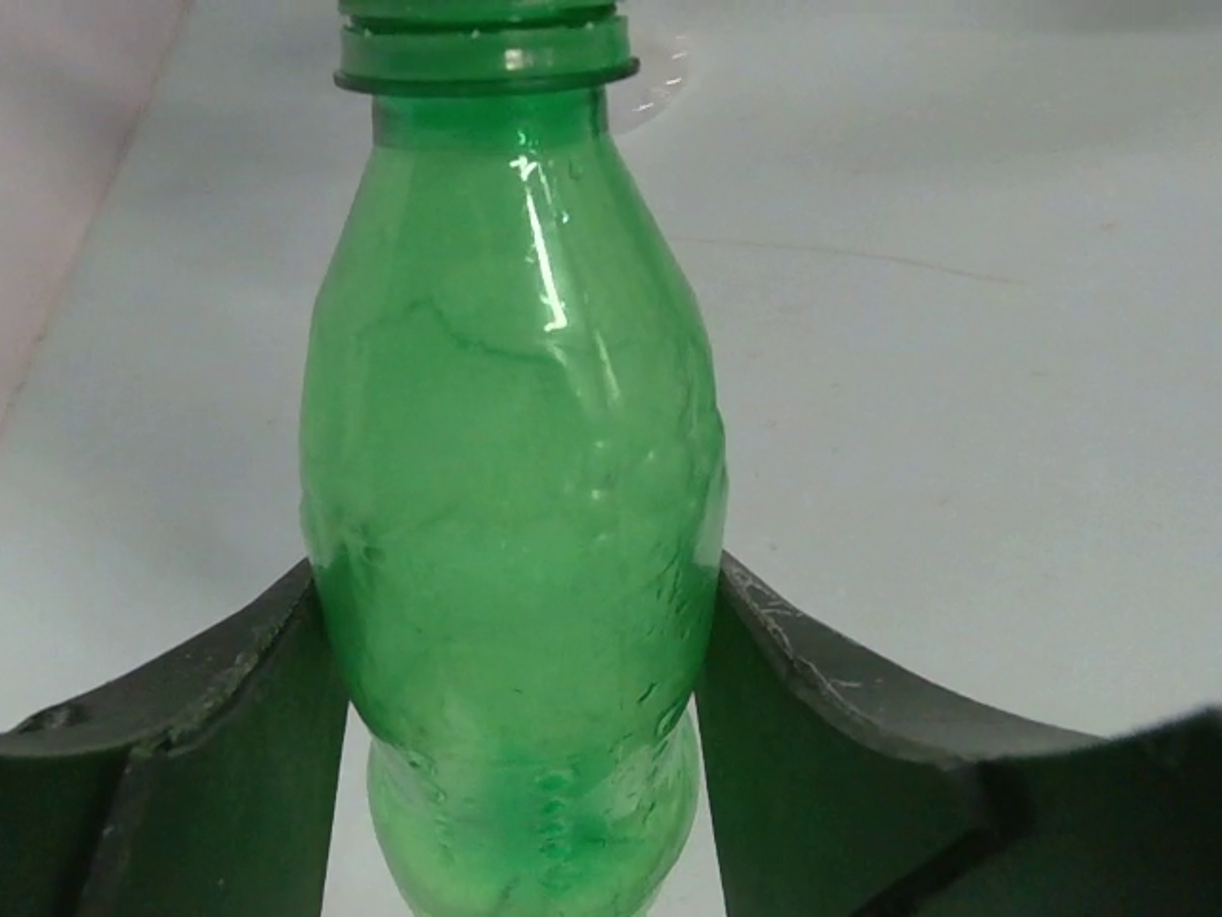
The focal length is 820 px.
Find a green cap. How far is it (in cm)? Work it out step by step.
Position in the image: (422, 46)
Edge pixels: (342, 47), (629, 47)
Apparent size = 629 - 342 = 287 px
True size: about 2.9 cm
Distance = focal length * true size / apparent size = 820 * 2.9 / 287 = 8.3 cm
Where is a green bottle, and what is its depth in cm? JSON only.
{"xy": [512, 430], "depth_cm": 8.8}
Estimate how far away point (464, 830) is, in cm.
11.7
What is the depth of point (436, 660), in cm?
9.9
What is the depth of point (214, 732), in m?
0.08
